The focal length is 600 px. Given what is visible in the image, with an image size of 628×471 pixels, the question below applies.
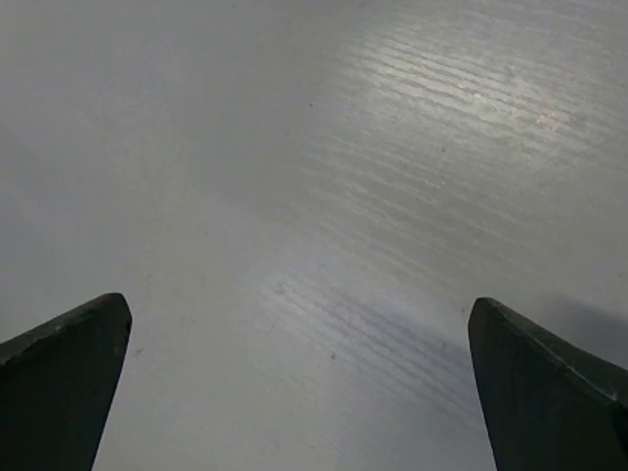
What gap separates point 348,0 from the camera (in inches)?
7.92

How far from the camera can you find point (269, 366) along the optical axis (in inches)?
9.04

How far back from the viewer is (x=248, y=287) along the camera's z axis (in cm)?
23.2

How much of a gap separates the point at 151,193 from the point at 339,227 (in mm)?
91

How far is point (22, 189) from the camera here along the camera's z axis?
301mm

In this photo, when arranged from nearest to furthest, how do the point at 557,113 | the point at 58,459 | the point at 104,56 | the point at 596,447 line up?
the point at 596,447
the point at 58,459
the point at 557,113
the point at 104,56

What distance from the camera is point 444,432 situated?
0.195 metres

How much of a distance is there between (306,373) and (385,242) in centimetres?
5.9

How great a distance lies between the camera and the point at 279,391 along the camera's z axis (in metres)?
0.228

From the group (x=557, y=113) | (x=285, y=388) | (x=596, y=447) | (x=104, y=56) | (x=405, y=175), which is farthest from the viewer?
(x=104, y=56)

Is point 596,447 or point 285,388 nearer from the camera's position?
point 596,447

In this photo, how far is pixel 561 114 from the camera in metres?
0.170

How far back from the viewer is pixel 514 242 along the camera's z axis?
0.179m

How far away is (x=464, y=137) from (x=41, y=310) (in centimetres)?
22.7

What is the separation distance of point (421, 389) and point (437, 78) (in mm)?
102

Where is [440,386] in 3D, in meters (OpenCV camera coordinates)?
(0.041, 0.049, 0.195)

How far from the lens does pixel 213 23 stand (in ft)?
0.758

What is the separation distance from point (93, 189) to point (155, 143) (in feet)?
0.146

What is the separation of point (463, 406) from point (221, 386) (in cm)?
10.0

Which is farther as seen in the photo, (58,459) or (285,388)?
(285,388)

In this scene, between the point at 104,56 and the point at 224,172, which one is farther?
the point at 104,56

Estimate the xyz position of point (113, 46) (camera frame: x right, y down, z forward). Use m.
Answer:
(-0.088, -0.083, 0.260)

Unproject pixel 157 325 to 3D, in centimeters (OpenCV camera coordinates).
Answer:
(-6.8, 3.9, 25.8)
